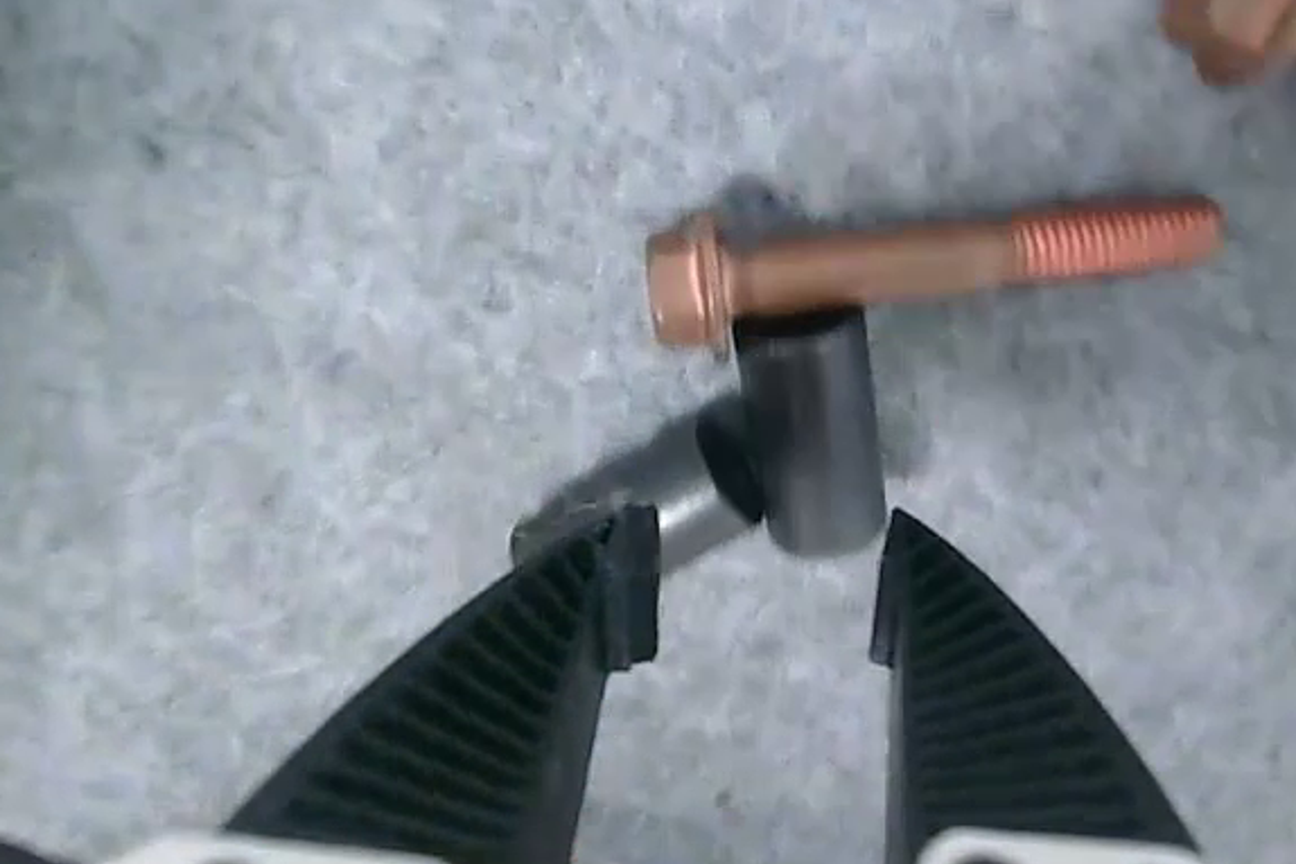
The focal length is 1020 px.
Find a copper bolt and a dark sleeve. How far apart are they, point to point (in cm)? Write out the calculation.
Copper bolt: at (926, 265), depth ≈ 13.1 cm
Dark sleeve: at (811, 432), depth ≈ 13.6 cm
Gap across the image ≈ 2.6 cm
Depth gap = 13.6 − 13.1 = 0.5 cm
Total distance = √(gap across the image² + depth gap²) = √(2.6² + 0.5²) = 2.6 cm
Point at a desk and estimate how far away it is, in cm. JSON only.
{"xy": [272, 174], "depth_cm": 13.7}
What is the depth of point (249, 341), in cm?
14.8
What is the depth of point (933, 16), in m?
0.129
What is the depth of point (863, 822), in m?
0.189
